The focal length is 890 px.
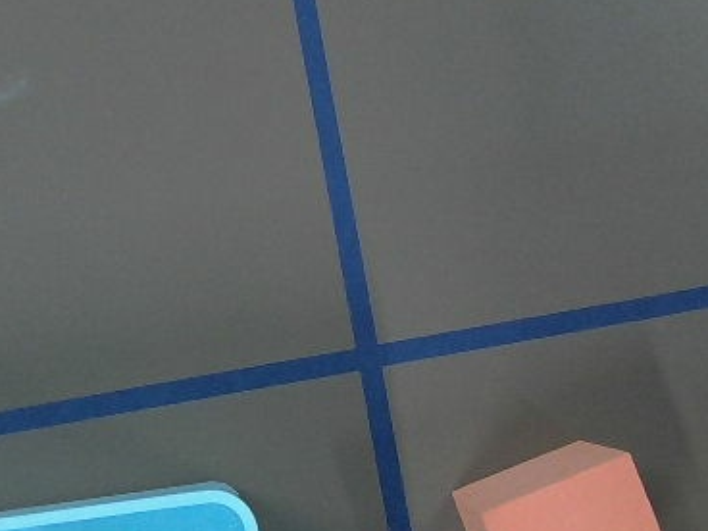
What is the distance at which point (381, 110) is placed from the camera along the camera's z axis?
0.408m

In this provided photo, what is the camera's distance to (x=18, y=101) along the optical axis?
0.394 m

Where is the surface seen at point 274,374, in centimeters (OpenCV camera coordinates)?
(-3.5, 4.8, 39.2)

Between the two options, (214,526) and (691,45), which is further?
(691,45)

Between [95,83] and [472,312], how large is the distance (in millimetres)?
197

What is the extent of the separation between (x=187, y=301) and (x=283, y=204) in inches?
2.38

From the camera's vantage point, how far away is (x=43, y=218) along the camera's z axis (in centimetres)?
39.0

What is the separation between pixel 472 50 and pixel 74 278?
0.679ft

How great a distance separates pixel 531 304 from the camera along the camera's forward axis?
0.405 metres

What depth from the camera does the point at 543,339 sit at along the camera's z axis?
0.404m

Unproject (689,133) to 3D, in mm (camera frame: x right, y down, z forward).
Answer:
(156, -61, 420)

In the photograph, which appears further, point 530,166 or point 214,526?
point 530,166

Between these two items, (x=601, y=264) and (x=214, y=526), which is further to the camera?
(x=601, y=264)

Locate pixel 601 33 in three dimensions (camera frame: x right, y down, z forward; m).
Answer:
(0.115, -0.108, 0.421)

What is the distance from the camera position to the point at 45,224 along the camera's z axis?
1.279 feet

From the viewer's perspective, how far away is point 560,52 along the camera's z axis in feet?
1.372

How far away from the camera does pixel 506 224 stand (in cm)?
40.8

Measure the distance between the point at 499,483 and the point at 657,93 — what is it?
7.66 inches

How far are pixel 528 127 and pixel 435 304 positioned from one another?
9.2 centimetres

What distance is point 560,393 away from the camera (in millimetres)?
402

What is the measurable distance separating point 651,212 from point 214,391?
0.703 ft
